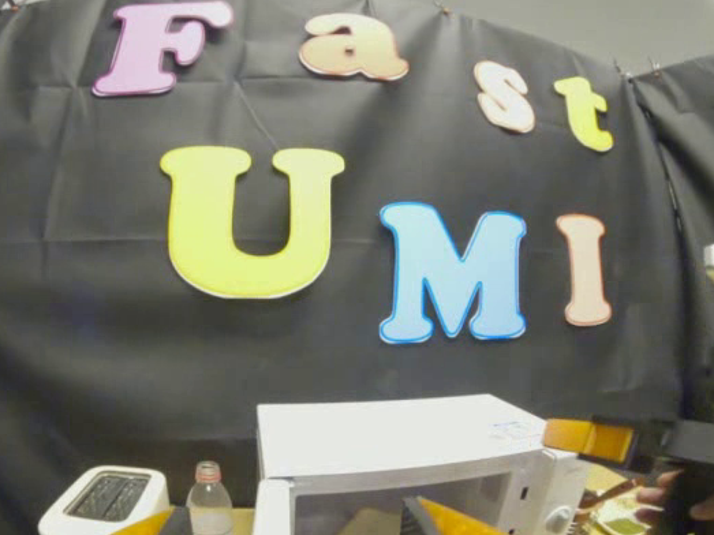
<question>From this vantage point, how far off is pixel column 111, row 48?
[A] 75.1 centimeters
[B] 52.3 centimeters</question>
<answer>A</answer>
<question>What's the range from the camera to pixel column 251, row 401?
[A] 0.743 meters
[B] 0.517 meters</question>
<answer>A</answer>
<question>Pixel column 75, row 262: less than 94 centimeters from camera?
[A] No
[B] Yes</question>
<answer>B</answer>
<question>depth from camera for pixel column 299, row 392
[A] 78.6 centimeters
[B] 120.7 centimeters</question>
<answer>A</answer>
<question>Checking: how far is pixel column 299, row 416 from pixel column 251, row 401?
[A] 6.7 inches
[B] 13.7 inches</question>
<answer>A</answer>
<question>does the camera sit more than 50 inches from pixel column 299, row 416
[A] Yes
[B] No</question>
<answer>B</answer>
